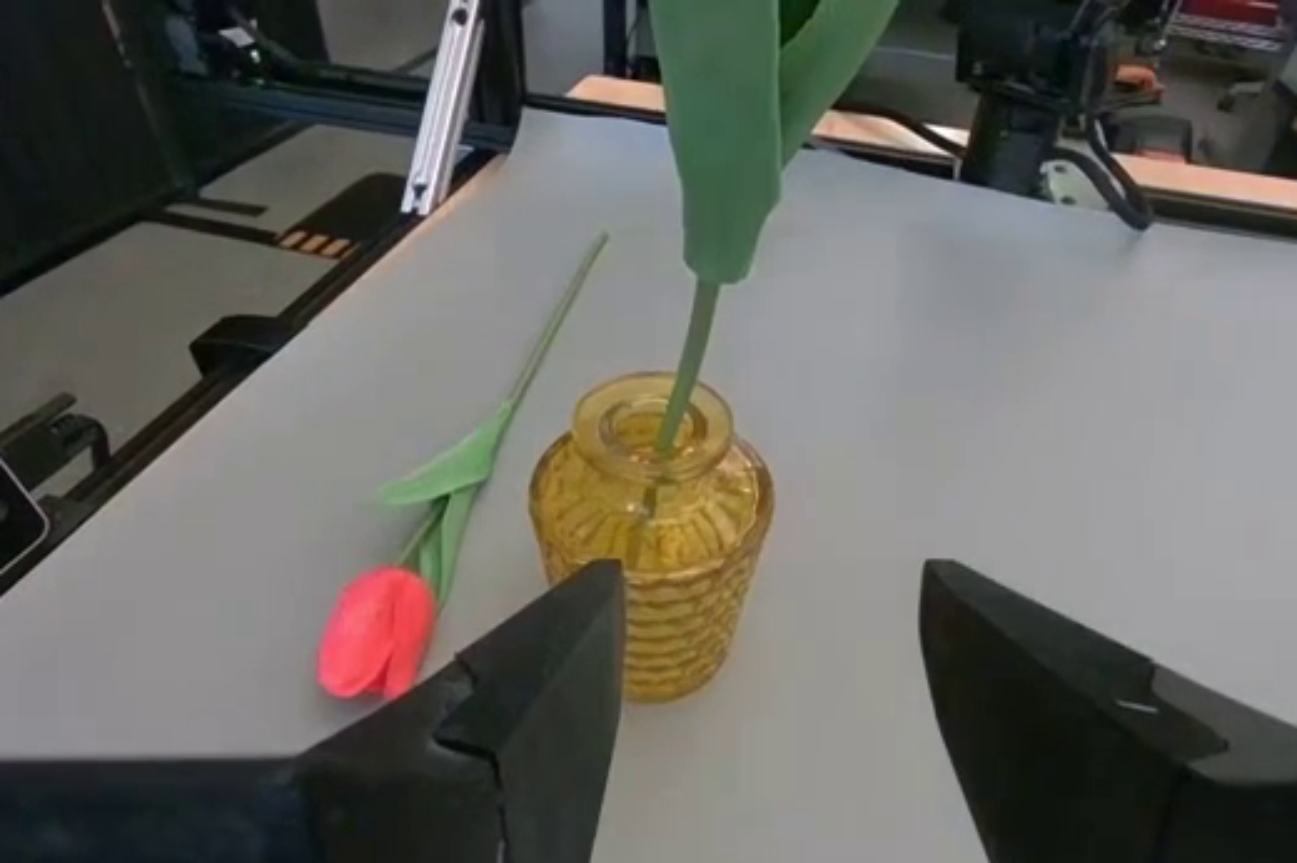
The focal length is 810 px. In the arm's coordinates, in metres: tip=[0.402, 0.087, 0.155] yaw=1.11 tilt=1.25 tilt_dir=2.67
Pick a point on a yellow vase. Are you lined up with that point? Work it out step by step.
Yellow vase: pixel (644, 562)
Spot straight below the gripper: below the picture
Gap right in the picture: about -0.023 m
Gap up in the picture: about 0.077 m
Picture right, in the arm's axes = (cos(yaw), sin(yaw)) = (cos(1.11), sin(1.11)) = (0.445, 0.896)
Picture up, in the arm's axes = (-sin(yaw), cos(yaw)) = (-0.896, 0.445)
Move = gap right * picture right + gap up * picture up = -0.023 * (0.445, 0.896) + 0.077 * (-0.896, 0.445) = (-0.079, 0.014) m
New position = tip + move = (0.402, 0.087) + (-0.079, 0.014) = (0.323, 0.101) m
Length of the move = sqrt((-0.079)^2 + 0.014^2) = 0.080 m
Lined up (within 0.02 m)? 0.080 >= 0.02, so no
